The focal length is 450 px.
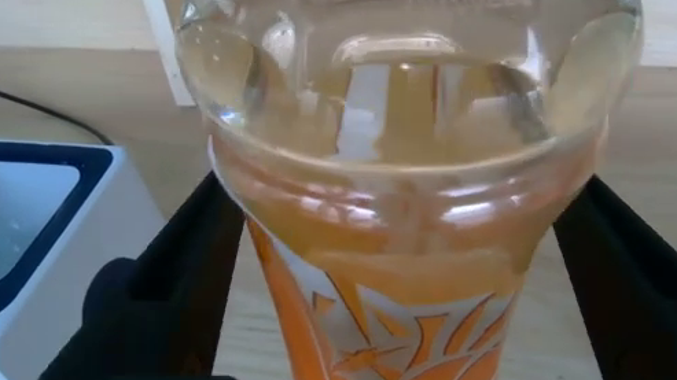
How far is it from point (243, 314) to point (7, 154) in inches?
5.30

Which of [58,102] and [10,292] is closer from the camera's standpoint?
[10,292]

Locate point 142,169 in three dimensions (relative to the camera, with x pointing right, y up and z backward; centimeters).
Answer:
(-13.3, 1.4, -30.9)

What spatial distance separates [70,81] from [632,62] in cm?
48.6

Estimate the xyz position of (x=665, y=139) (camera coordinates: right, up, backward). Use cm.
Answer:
(22.0, 3.4, -28.6)

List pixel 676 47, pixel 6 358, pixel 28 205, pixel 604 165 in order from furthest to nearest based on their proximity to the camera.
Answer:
pixel 676 47
pixel 604 165
pixel 28 205
pixel 6 358

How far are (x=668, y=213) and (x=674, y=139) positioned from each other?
77mm

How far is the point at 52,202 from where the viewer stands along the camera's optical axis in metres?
0.196

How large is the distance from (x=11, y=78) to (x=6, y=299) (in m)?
0.354

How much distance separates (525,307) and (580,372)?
0.035 m

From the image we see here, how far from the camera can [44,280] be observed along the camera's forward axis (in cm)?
16.8

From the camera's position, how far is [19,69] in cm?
43.9

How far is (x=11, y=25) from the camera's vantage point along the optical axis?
1.540 feet

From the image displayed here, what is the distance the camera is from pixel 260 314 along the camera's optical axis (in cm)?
21.1

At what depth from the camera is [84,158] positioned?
20.6cm

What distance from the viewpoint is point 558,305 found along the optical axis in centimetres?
20.6

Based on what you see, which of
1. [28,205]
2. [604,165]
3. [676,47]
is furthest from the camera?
[676,47]

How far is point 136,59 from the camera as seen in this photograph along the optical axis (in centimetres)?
42.9

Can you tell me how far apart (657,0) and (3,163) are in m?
0.435

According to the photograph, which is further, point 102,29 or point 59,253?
point 102,29

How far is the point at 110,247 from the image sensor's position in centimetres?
20.4

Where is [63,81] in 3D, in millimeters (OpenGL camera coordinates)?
(-246, 97, -409)

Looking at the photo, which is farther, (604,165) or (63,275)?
(604,165)
